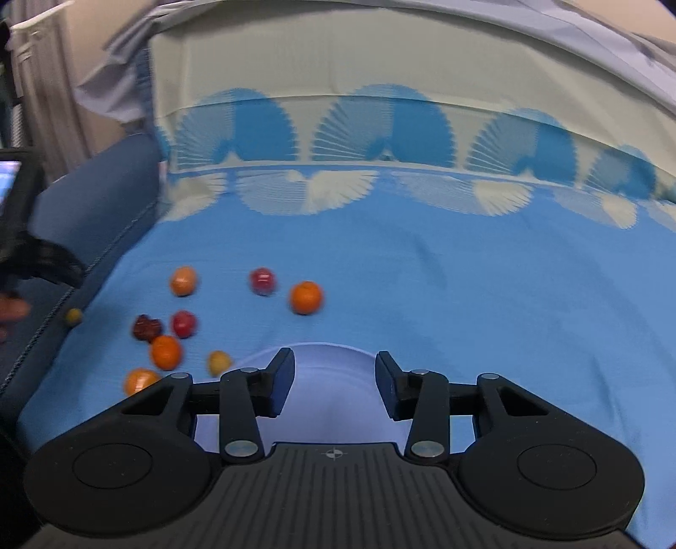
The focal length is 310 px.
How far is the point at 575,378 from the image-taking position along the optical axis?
0.24 meters

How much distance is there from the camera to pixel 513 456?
4.9 centimetres

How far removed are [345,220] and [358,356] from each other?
26.4 centimetres

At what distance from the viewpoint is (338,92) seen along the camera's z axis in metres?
0.51

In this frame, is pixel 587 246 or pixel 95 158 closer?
pixel 587 246

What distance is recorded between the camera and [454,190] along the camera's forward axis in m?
0.52

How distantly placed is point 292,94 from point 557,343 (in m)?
0.58

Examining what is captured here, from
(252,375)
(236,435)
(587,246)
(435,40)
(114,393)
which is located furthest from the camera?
(435,40)

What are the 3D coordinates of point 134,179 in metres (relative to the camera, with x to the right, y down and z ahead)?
(-0.380, -0.196, 0.484)

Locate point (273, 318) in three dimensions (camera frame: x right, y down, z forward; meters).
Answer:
(-0.069, 0.039, 0.348)

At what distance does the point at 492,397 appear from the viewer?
0.08m

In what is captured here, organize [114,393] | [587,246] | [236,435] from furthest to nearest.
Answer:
1. [587,246]
2. [114,393]
3. [236,435]

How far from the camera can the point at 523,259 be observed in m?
0.38

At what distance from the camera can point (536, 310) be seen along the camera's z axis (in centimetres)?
31.0

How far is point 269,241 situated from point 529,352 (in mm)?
372

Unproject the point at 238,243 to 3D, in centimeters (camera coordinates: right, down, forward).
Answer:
(-14.8, -6.0, 46.3)

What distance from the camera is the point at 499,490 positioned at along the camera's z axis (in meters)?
0.04

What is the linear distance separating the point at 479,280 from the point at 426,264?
0.234ft

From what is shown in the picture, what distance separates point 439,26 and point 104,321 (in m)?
0.74

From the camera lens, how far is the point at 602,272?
1.106 feet

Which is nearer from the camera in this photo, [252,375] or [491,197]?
[252,375]

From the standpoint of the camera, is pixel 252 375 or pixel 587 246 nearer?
pixel 252 375

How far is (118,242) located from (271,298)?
1.064 ft
